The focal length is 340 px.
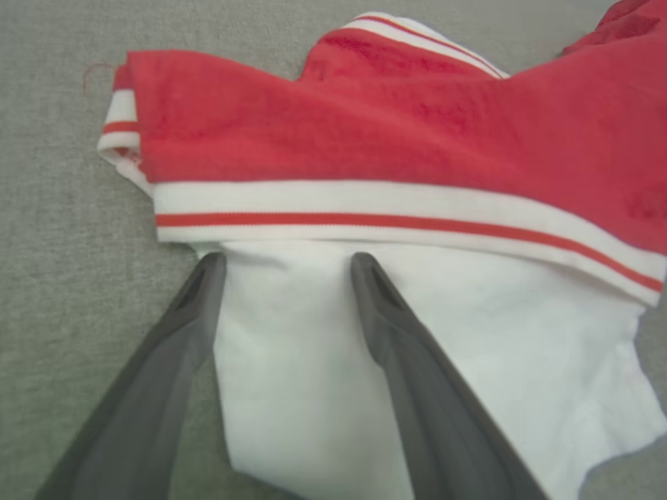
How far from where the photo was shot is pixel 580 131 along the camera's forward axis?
127 millimetres

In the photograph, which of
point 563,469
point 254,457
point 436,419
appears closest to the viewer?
point 436,419

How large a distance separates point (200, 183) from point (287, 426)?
0.237ft

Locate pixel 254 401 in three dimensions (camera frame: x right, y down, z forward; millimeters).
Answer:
(-21, 41, 90)

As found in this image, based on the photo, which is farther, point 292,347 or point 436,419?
point 292,347

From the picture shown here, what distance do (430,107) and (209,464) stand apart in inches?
5.26

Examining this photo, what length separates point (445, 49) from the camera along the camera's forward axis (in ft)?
0.514

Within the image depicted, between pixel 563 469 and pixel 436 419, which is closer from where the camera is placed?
pixel 436 419

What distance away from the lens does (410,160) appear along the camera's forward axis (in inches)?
4.42

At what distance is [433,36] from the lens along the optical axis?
160 mm

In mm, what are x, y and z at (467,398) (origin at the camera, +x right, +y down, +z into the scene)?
(24, 27, 65)

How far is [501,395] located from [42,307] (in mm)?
134

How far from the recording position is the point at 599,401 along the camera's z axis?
0.391 feet

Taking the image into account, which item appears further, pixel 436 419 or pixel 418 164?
pixel 418 164

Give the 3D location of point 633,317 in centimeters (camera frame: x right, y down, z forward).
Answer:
(10.6, 2.4, 12.7)

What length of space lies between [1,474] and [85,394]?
23 millimetres

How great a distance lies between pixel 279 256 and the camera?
0.100m

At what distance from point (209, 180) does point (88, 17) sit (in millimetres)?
115

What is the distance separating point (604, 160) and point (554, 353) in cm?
7.1

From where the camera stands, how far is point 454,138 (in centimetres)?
12.4

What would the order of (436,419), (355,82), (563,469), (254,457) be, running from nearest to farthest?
(436,419) < (254,457) < (563,469) < (355,82)

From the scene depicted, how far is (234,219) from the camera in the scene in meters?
0.099

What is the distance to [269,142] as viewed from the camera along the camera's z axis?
105mm
